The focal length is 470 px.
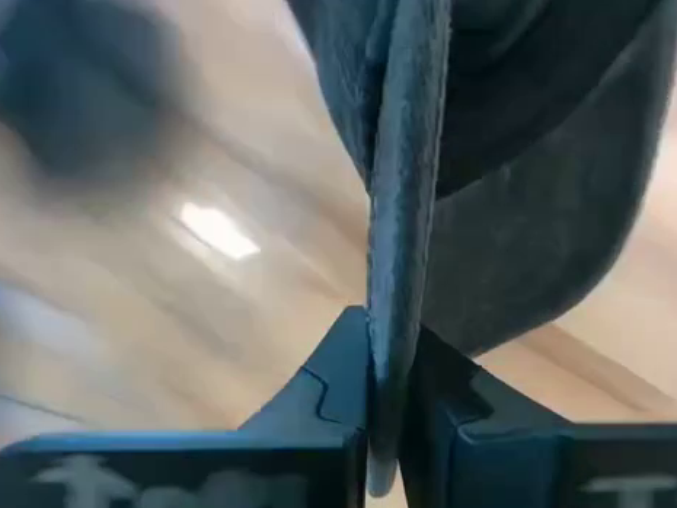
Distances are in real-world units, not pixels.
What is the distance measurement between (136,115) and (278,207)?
21.0cm

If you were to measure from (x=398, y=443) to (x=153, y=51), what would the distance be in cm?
50.7

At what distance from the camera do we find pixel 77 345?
1.545 feet

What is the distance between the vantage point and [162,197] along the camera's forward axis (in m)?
0.461

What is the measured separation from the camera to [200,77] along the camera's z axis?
462 mm

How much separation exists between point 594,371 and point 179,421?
1.024 feet

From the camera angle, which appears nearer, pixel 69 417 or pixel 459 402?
pixel 459 402

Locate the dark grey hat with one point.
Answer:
(516, 153)

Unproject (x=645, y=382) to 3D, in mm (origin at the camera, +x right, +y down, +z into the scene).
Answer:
(167, 70, 255)

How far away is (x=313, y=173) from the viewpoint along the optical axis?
0.384 m

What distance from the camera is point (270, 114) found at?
0.420 metres

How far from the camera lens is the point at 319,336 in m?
0.352

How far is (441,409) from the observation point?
0.065m

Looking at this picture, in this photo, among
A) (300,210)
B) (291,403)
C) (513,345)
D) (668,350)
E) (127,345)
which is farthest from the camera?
(127,345)

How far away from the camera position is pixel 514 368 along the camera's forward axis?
286 millimetres

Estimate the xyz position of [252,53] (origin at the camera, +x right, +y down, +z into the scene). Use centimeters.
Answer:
(-7.9, -18.7, 44.0)

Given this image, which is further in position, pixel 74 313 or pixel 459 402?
pixel 74 313

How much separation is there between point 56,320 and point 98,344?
73 millimetres
